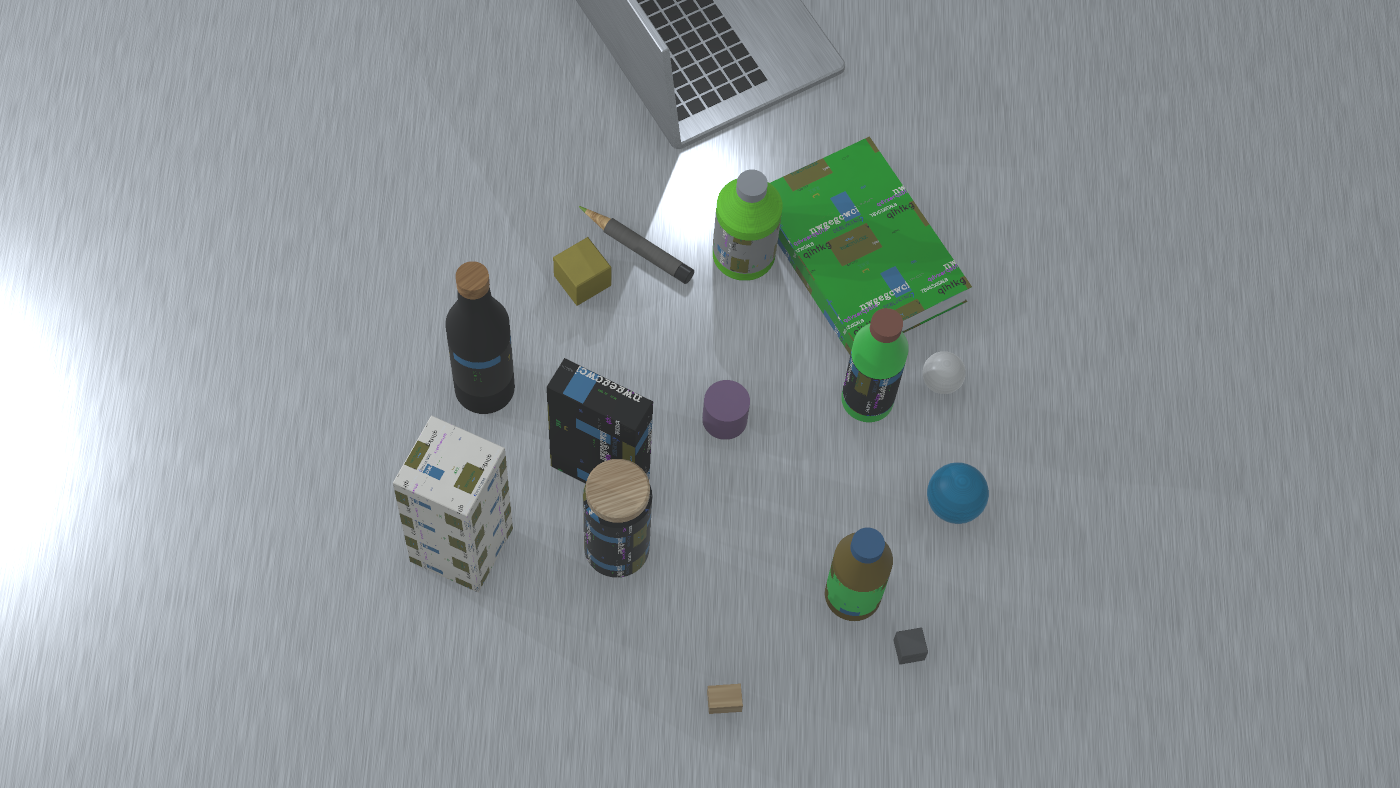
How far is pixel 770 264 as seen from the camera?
87.80 inches

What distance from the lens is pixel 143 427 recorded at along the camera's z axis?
84.09 inches

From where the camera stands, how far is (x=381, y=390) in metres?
2.163

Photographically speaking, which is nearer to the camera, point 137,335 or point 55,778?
point 55,778

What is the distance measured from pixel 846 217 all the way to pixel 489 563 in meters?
0.515

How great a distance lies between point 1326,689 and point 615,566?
0.685 meters

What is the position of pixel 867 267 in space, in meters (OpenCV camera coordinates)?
(0.170, -0.128, 2.208)

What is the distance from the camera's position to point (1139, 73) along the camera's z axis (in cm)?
236.2

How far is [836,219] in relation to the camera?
87.82 inches

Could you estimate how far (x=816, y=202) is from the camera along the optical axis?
7.344 feet

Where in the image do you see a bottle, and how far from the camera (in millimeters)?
(875, 367), 2063 millimeters

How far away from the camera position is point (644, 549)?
2.054 metres

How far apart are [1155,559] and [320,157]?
94.6cm

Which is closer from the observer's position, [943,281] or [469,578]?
[469,578]

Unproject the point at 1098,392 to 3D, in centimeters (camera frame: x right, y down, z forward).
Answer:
(40.1, -0.2, 219.5)

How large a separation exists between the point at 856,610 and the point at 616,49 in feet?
2.179

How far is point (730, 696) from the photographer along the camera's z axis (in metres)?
2.023

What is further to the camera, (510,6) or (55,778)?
(510,6)
